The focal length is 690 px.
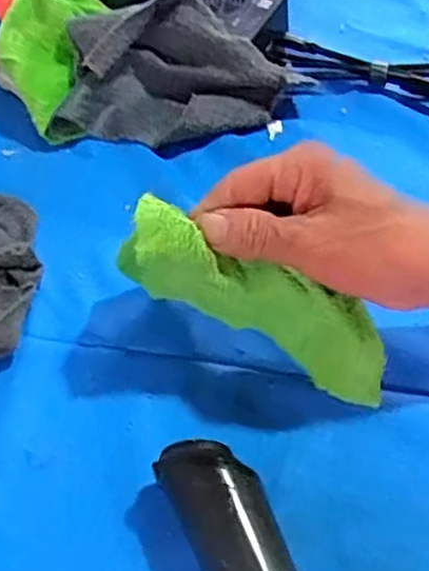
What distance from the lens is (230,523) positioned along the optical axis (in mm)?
301

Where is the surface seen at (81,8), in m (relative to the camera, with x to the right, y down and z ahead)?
(-0.095, -0.198, 0.511)

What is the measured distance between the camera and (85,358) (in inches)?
15.56

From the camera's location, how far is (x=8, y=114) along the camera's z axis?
20.31 inches

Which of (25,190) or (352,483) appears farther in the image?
(25,190)

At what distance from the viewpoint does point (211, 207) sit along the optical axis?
0.338 meters

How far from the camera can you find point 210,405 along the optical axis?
1.224ft

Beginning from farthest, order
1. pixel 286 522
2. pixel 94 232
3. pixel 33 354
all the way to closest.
pixel 94 232
pixel 33 354
pixel 286 522

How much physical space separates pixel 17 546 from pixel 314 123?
13.19 inches

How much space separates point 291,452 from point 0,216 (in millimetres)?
246

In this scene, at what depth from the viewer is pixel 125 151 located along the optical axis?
0.486 meters

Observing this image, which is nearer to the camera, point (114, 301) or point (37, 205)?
point (114, 301)

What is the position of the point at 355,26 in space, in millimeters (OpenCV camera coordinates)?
(111, -202, 547)

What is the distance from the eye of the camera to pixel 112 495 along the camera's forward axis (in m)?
0.350

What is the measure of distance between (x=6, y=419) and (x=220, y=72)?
268mm

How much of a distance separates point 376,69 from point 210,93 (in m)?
0.119

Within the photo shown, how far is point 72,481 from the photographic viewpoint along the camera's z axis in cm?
35.7

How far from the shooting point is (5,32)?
498 millimetres

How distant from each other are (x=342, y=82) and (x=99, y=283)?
0.230 metres

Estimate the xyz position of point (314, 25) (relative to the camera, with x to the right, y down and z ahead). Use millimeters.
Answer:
(80, -205, 553)

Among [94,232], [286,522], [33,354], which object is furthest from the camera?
[94,232]

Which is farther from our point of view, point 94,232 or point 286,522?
point 94,232

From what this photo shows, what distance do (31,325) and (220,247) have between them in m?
0.140
